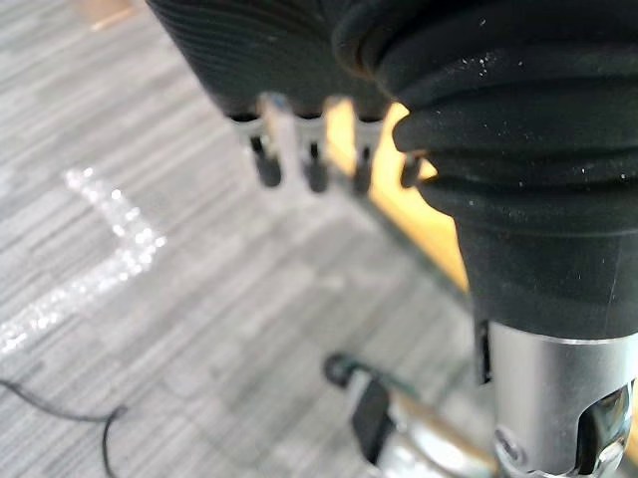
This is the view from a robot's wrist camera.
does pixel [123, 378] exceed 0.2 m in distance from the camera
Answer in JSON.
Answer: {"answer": true}
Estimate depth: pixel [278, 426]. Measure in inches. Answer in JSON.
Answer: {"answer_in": 18.4}
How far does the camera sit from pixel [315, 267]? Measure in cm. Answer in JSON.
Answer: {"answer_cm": 54.3}
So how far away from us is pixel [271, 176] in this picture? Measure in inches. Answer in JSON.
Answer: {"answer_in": 6.7}
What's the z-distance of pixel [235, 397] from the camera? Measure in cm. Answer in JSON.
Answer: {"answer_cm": 47.2}
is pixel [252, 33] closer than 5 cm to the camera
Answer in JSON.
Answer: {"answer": false}
